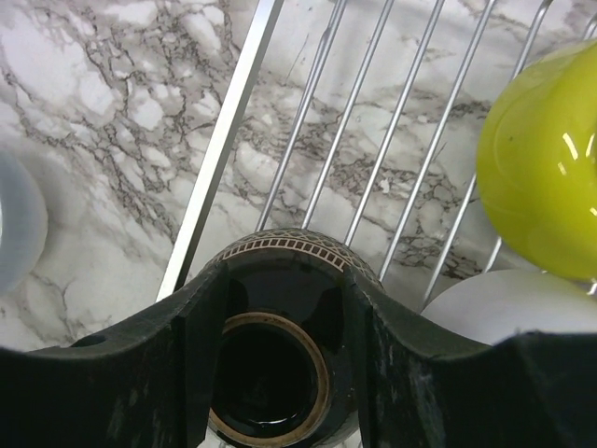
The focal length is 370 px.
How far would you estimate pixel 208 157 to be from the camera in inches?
5.94

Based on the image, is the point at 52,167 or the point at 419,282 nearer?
the point at 419,282

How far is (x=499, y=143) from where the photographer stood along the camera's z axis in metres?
0.16

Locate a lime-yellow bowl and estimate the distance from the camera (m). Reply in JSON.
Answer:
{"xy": [546, 159], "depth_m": 0.138}

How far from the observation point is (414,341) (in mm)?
73

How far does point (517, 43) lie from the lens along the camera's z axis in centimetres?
21.8

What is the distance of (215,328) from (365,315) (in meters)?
0.05

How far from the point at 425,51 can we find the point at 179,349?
0.737 ft

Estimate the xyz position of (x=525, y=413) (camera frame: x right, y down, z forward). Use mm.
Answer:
(20, 16, 32)

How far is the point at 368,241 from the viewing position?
23.5cm

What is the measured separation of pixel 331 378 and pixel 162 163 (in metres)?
0.19

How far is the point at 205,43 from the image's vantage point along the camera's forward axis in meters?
0.25

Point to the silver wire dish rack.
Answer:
(219,159)

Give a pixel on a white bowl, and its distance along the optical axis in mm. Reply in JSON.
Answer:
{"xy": [504, 302], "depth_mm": 152}

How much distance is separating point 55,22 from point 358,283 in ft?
0.99

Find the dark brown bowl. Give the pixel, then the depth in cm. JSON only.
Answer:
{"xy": [281, 365], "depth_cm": 13.8}

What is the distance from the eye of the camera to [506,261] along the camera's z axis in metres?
0.22

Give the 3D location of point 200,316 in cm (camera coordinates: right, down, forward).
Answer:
(-2.8, 2.5, 10.2)

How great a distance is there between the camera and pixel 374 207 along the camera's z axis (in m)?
0.23

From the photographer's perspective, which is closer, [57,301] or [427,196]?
[427,196]
